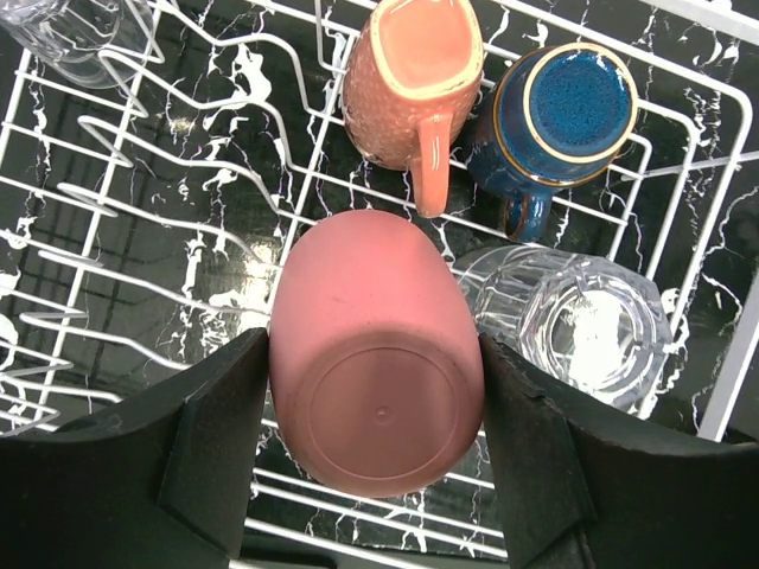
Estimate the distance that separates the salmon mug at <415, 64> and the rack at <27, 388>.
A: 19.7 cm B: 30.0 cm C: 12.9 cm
B

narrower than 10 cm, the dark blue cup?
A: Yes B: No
A

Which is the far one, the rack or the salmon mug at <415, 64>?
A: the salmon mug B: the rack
B

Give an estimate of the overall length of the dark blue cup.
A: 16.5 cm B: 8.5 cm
B

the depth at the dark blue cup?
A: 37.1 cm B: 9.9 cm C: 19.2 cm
C

